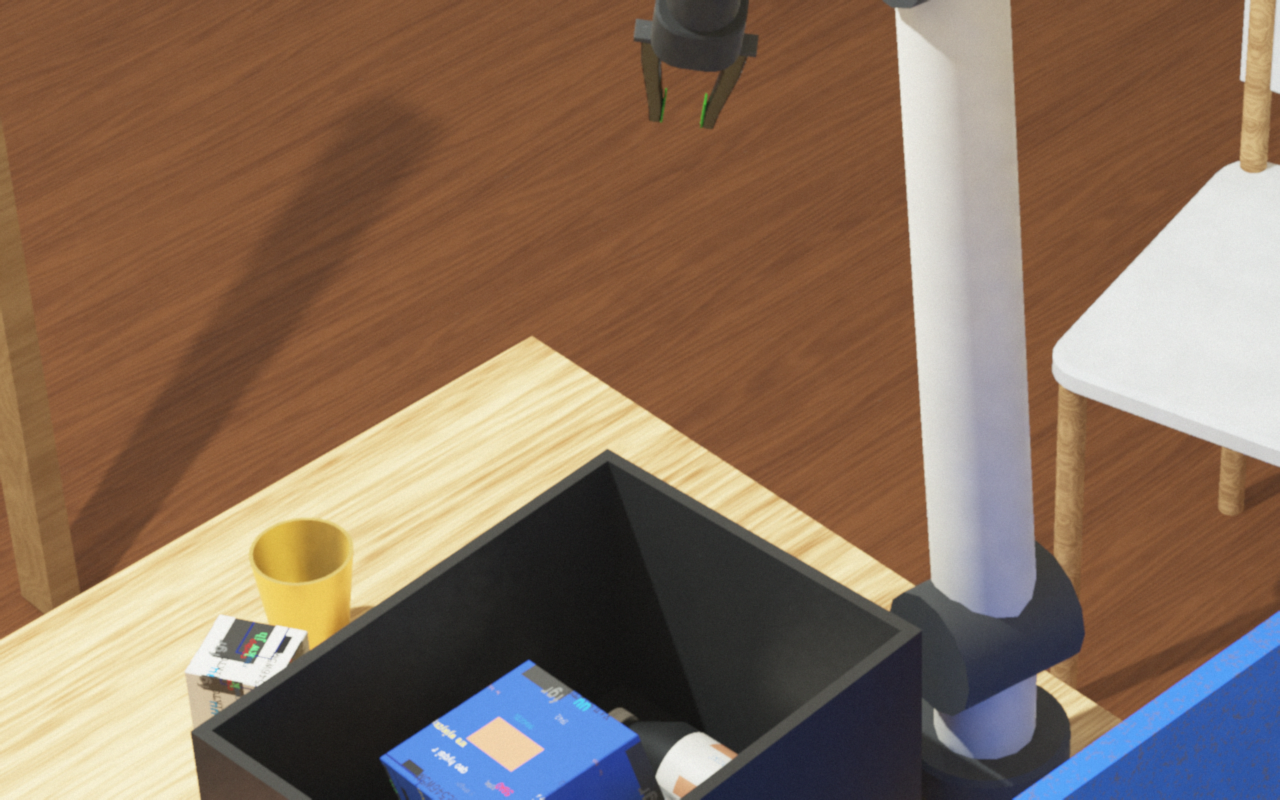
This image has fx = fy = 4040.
Query: depth of the cup at (304, 575)
Answer in meters. Digits only.
Result: 3.09
Query: depth of the point at (1085, 798)
Answer in meters. Digits only.
Result: 2.37
Query: depth of the point at (211, 643)
Answer in meters. Digits only.
Result: 2.90
